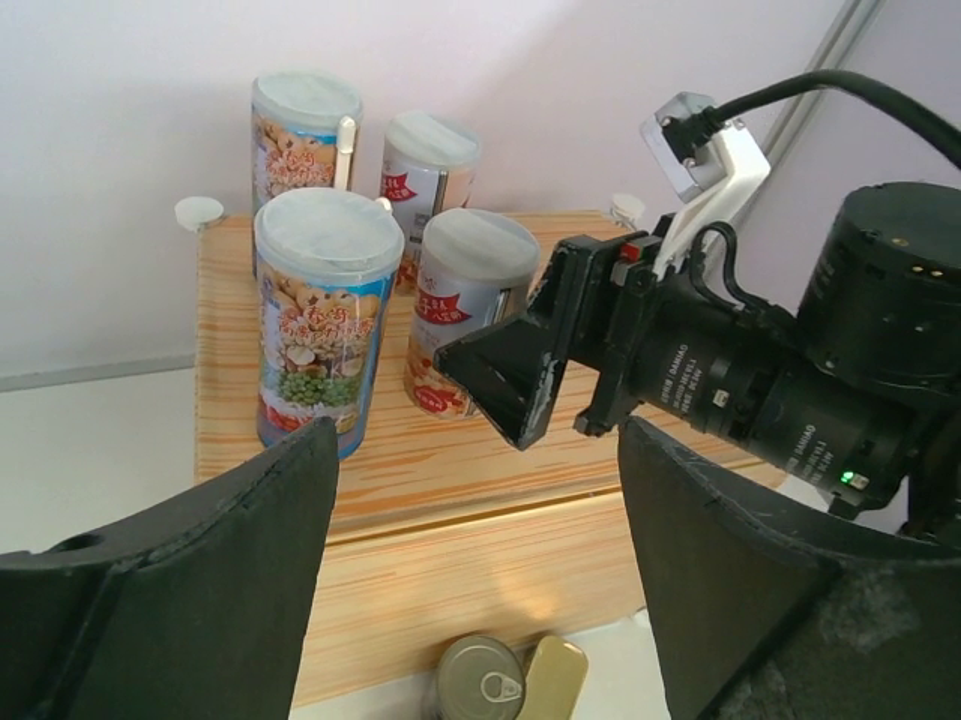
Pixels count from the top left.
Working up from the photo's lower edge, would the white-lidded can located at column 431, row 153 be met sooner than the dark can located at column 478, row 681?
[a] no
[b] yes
[a]
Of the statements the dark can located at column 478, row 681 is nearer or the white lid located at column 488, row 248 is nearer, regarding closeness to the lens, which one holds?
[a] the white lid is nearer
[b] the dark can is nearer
[a]
